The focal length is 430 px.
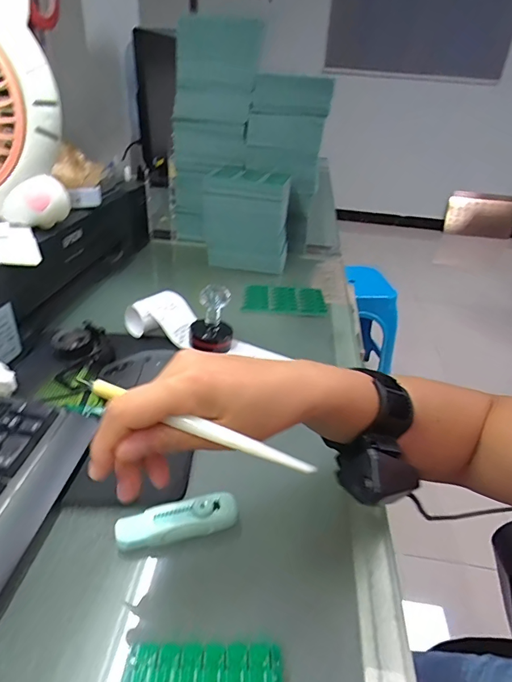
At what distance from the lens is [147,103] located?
40.95 inches

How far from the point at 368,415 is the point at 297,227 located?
580 millimetres

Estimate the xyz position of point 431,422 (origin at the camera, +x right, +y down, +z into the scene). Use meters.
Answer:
(0.136, 0.064, 0.333)

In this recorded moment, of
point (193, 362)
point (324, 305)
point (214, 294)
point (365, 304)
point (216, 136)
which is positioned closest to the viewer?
point (193, 362)

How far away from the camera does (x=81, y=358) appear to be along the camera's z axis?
439 millimetres

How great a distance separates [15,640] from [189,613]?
0.336 feet

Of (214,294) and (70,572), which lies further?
(214,294)

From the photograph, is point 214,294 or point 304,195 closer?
point 214,294

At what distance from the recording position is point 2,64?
41.9 cm

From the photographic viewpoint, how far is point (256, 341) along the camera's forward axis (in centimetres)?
67.8

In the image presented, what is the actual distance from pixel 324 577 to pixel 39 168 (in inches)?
19.17

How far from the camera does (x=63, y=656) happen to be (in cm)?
25.1

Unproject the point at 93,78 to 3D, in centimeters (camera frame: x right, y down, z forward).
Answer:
(-62.6, -101.3, 165.5)

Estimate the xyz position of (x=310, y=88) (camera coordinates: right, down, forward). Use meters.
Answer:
(0.086, -0.397, 0.675)

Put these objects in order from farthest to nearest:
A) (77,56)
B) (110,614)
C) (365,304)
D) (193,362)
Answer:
(77,56) → (365,304) → (110,614) → (193,362)

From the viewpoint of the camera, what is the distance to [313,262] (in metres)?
0.80

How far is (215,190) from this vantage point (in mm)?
695

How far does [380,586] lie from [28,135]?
52.8 centimetres

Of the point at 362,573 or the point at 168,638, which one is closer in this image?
the point at 168,638

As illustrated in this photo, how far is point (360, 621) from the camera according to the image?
0.28 meters

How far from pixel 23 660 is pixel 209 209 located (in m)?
0.62

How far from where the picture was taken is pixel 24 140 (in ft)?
1.48

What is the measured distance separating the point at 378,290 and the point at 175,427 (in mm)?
1278
